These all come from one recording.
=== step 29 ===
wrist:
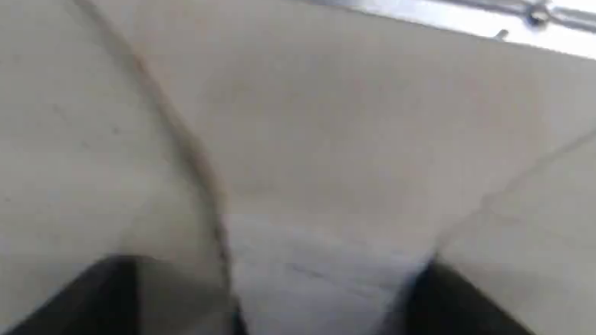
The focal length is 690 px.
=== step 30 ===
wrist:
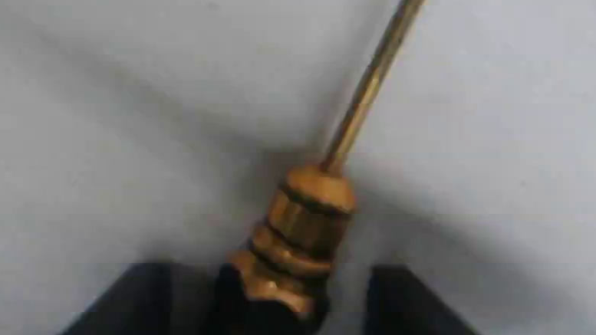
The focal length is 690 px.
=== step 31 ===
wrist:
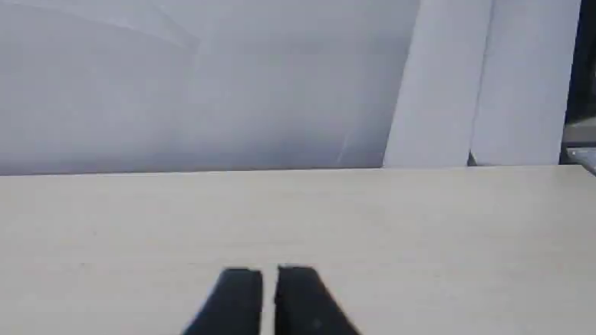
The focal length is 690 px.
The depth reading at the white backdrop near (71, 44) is 674 mm.
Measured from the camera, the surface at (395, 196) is 723 mm away.
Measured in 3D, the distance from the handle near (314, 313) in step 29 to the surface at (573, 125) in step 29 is 51 mm.
